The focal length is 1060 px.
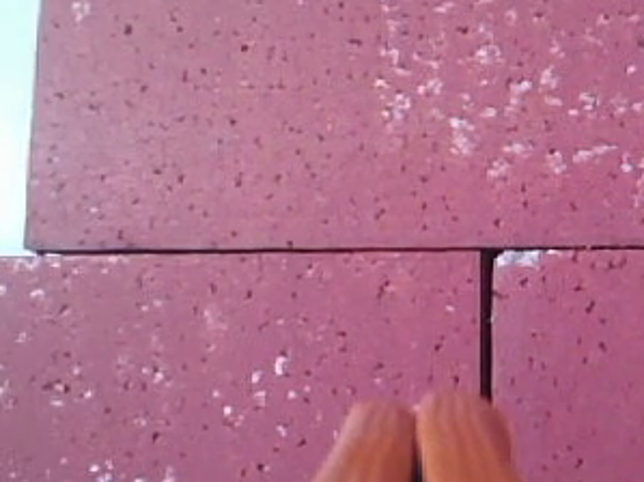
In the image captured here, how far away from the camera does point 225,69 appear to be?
10.78 inches

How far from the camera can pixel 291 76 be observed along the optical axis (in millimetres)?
267

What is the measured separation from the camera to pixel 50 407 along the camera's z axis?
0.927 ft

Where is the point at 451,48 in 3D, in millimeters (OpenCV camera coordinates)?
(31, -46, 252)

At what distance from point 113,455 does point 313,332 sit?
0.199 ft

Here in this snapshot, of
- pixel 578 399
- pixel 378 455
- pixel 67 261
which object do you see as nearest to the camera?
pixel 378 455

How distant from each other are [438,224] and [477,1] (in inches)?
2.16

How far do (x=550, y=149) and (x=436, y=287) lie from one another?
42 mm

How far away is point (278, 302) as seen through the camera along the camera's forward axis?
0.262 m

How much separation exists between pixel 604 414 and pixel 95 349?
0.129 metres

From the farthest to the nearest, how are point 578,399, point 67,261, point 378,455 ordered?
point 67,261 > point 578,399 > point 378,455

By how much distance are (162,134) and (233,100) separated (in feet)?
0.070

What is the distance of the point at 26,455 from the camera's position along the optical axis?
0.284 metres

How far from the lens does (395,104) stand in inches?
10.06

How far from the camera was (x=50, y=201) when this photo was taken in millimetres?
289

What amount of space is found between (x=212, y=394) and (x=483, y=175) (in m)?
0.086

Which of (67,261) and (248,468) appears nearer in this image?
(248,468)

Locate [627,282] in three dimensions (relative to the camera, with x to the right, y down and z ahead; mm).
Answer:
(68, 9, 230)

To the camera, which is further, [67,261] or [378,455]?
[67,261]

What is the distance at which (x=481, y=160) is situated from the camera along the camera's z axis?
0.808 ft

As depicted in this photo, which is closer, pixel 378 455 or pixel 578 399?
pixel 378 455

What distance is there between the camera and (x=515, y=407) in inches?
9.33

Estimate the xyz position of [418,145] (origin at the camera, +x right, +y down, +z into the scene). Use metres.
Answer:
(0.023, -0.023, 0.252)
